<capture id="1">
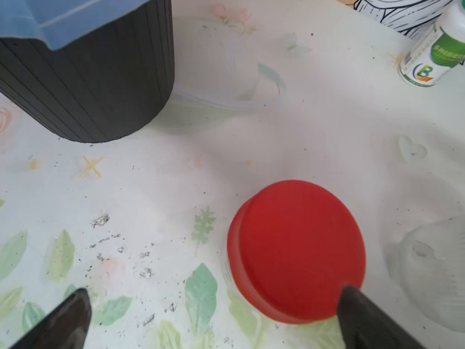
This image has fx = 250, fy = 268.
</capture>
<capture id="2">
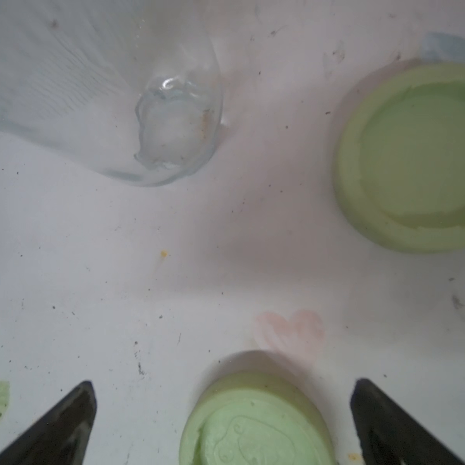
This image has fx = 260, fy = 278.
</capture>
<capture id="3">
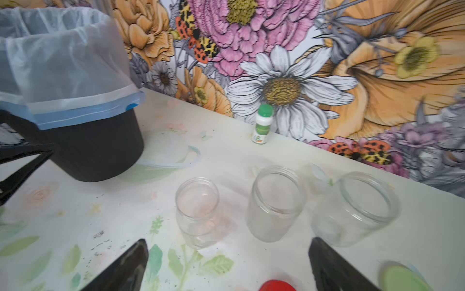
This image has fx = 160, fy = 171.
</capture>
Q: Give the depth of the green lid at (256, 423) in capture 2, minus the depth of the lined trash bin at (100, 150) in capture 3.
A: -179 millimeters
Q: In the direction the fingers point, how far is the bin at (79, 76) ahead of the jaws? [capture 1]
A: approximately 131 millimeters
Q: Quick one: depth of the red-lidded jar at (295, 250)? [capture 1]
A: approximately 126 millimeters
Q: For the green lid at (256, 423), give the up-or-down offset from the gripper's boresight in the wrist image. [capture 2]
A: down by 52 millimeters
